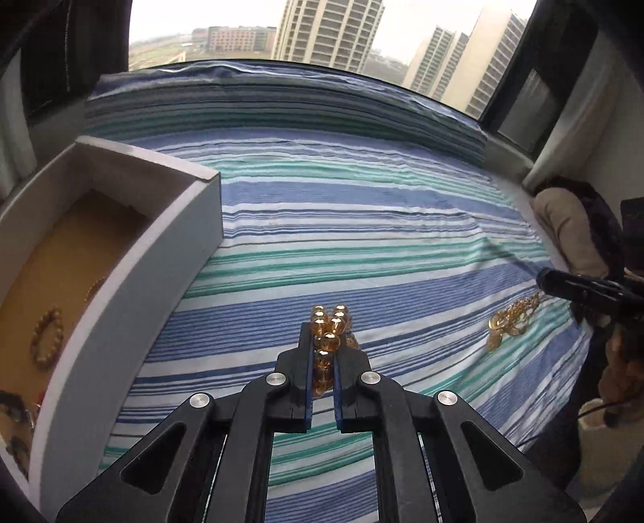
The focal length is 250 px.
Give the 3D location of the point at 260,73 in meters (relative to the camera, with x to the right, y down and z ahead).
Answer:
(-0.131, -0.425, 0.412)

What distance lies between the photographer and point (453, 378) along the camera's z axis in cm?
24.9

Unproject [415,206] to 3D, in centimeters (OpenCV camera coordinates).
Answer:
(18.0, -11.3, 43.4)

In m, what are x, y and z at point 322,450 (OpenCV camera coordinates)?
(0.003, 0.169, 0.183)

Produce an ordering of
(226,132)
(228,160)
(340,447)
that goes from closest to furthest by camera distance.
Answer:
(340,447), (228,160), (226,132)

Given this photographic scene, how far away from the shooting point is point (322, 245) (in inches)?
12.73

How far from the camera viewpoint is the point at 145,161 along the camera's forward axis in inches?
8.05

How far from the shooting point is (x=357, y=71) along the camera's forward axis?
56.3 centimetres

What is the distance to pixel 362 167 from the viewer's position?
46.6cm

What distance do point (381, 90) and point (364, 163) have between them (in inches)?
10.16

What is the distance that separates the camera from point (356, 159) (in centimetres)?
48.1

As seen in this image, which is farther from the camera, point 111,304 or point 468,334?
point 468,334

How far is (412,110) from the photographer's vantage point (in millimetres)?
549

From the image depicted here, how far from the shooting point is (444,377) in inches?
9.86

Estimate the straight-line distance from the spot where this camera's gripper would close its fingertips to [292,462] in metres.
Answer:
0.148

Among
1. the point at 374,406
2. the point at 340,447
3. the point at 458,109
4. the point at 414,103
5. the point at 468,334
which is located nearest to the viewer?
the point at 374,406

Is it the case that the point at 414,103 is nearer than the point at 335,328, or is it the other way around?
the point at 335,328

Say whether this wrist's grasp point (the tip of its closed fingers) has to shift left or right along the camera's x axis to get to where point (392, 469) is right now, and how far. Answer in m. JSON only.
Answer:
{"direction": "right", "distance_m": 0.017}

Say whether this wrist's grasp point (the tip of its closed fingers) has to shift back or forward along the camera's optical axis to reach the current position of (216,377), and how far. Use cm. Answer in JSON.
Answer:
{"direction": "forward", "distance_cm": 7.0}

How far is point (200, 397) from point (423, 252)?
0.367 metres

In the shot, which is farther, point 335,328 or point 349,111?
point 349,111

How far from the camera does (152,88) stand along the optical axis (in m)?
0.332

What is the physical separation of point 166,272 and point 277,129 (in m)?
0.435

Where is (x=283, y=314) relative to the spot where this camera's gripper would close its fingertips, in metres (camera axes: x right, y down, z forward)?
(-0.038, 0.016, 0.126)

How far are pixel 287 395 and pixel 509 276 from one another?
513 mm

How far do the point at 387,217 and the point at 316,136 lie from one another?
0.270 metres

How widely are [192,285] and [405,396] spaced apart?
0.244 m
